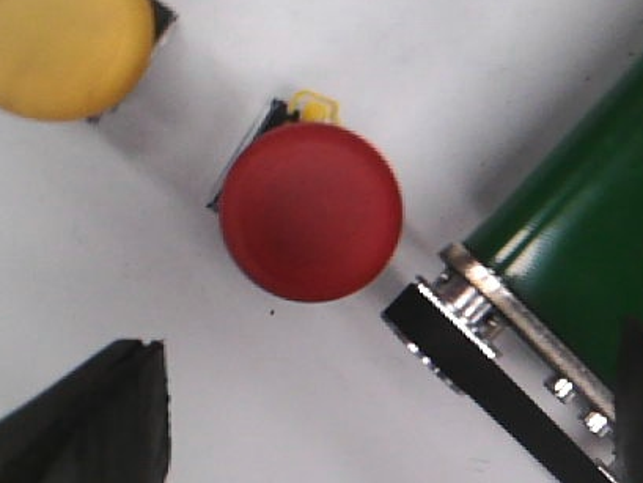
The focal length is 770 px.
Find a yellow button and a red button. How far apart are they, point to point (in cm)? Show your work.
Yellow button: pixel (41, 11), depth: about 14.3 cm
Red button: pixel (312, 211), depth: about 15.9 cm
Difference across the image: about 6.0 cm
Depth difference = 15.9 - 14.3 = 1.6 cm
Distance = sqrt(difference across the image^2 + depth difference^2) = sqrt(6.0^2 + 1.6^2) = 6.2 cm
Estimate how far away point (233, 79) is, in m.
0.225
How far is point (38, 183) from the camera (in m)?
0.217
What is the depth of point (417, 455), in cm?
25.6
